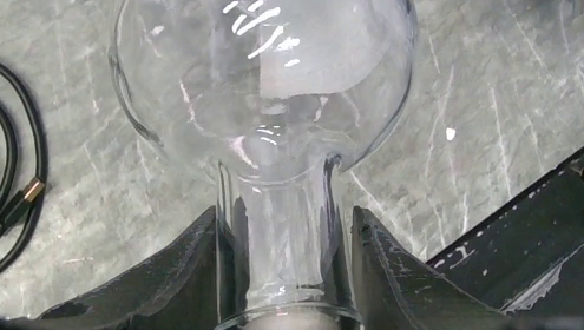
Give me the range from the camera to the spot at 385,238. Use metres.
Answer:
0.114
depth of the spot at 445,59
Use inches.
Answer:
15.8
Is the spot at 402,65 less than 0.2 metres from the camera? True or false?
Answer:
True
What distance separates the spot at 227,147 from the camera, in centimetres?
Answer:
13.1
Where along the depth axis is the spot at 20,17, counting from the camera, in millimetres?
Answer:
320
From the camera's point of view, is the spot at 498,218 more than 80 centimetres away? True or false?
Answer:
False
